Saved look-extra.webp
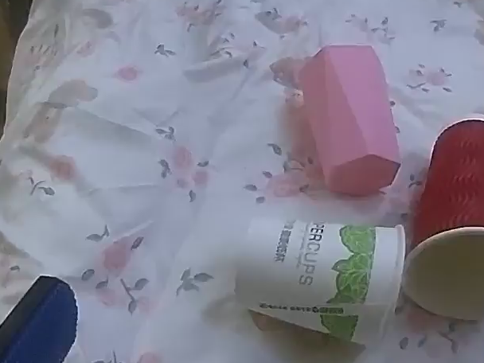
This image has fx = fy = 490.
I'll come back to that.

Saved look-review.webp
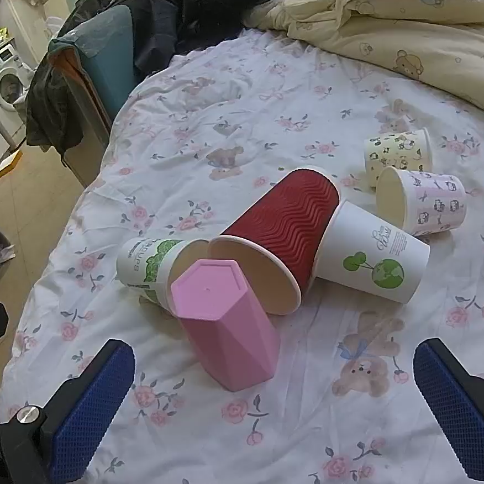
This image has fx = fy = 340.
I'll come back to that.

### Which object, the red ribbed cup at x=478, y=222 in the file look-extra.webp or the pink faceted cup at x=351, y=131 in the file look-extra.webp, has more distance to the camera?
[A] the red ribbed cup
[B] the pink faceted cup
[B]

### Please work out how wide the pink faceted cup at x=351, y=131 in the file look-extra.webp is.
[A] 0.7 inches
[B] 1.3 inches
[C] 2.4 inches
[C]

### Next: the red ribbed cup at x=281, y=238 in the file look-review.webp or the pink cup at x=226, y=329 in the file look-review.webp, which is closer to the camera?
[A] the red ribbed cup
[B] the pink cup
[B]

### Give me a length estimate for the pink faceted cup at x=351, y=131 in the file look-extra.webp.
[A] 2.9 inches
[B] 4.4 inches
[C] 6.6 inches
[B]

